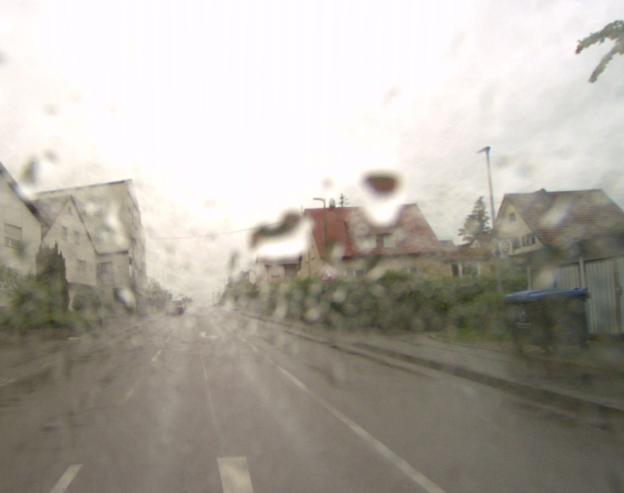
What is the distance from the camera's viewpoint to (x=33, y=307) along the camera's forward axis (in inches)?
859

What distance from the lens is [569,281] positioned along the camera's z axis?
1363cm

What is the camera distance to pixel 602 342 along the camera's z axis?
563 inches

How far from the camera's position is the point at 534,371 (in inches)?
407

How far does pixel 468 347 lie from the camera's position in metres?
14.4

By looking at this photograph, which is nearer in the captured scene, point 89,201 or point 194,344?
point 194,344

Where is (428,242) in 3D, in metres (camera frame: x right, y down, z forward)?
(9.21, -0.09, 47.24)

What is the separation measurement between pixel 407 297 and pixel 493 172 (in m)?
6.18

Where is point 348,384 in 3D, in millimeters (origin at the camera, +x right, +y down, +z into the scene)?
(594, 2596, 9684)

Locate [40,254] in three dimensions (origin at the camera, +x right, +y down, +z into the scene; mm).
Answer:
(-17042, 391, 28888)

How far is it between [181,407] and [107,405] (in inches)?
55.7

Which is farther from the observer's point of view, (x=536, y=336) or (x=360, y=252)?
(x=360, y=252)

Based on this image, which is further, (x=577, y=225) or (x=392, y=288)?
(x=577, y=225)

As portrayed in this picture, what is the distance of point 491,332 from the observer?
16159 millimetres

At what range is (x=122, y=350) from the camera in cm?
1664

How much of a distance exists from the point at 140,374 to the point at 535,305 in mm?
8389

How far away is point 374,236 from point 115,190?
101 feet

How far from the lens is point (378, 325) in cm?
2317

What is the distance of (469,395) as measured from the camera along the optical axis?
8625 millimetres

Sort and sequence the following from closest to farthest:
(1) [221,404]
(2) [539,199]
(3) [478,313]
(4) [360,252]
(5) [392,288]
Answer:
1. (1) [221,404]
2. (3) [478,313]
3. (5) [392,288]
4. (4) [360,252]
5. (2) [539,199]

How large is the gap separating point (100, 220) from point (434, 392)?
55.1 metres

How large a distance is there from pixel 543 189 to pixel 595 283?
4656cm

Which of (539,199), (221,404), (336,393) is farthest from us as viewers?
(539,199)
